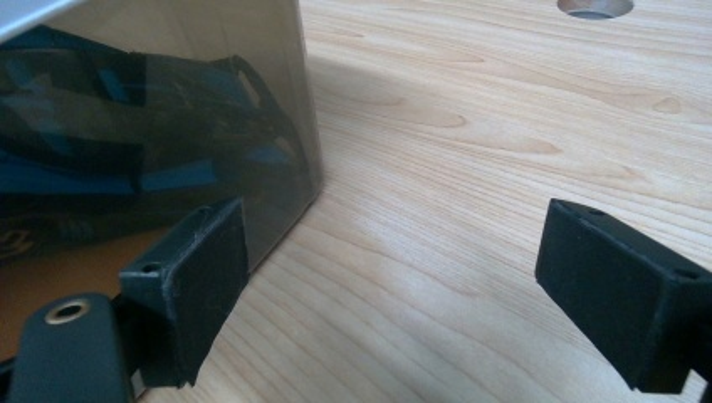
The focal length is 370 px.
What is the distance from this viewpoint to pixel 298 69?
0.457 feet

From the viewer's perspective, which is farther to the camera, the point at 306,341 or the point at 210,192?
the point at 306,341

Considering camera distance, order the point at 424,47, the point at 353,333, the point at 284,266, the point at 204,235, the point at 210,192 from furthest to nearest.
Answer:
the point at 424,47, the point at 284,266, the point at 353,333, the point at 210,192, the point at 204,235

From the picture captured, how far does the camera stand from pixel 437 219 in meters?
0.170

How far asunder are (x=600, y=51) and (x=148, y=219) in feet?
0.896

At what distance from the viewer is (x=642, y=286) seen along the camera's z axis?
6.7 cm

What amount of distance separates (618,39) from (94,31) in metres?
0.290

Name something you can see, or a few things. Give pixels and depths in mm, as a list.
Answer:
- box wall [168,108]: 91 mm

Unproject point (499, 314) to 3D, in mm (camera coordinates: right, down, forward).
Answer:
(55, 43, 138)

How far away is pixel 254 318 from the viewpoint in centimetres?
15.1

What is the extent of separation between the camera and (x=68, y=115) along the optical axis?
75 millimetres

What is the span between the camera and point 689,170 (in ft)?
0.548

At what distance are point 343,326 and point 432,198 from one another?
0.074 m

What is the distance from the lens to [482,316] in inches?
5.48

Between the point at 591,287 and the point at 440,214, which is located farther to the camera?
the point at 440,214

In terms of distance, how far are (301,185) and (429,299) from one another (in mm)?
77

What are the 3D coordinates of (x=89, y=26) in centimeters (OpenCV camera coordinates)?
(-5.4, -3.5, 7.3)

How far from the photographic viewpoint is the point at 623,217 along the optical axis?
0.514 feet
